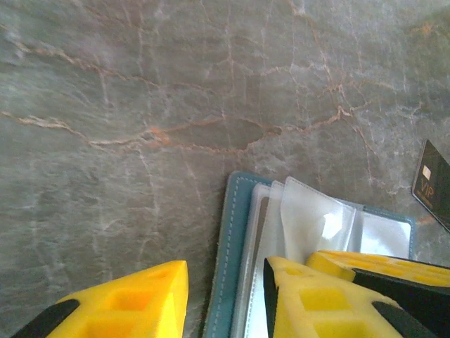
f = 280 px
Q1. Determine if the black card is positioned left of the end effector. Answer in JSON.
A1. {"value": false}

Q2. Forward distance along the approach axis, fingertips to the black card? In metres, please. Round it. Answer in JSON.
A2. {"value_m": 0.14}

